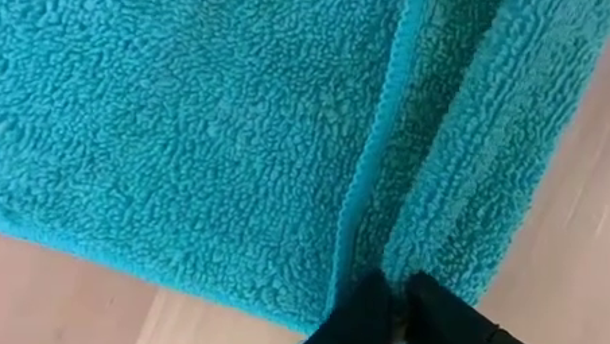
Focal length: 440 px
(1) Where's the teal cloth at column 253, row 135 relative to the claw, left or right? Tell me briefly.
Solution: For the teal cloth, it's left.
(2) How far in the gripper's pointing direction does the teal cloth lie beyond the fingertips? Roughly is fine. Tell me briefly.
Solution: Approximately 1 in.
